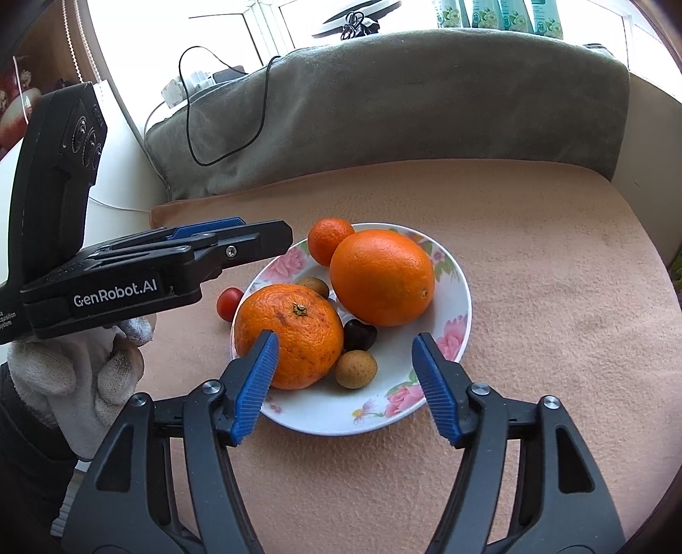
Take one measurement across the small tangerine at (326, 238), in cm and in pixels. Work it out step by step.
Actual span ≈ 3.9 cm
Edges: (312, 257), (341, 219)
Span in pixels = √((341 − 312)² + (257 − 219)²) = 48 px
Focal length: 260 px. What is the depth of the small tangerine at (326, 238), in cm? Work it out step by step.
Depth = focal length × actual span / span in pixels = 260 × 3.9 / 48 = 21.1 cm
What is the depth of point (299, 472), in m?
0.13
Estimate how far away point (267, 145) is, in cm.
33.2
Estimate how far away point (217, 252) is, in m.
0.11
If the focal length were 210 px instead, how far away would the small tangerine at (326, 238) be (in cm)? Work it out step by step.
Depth = focal length × actual span / span in pixels = 210 × 3.9 / 48 = 17.1 cm
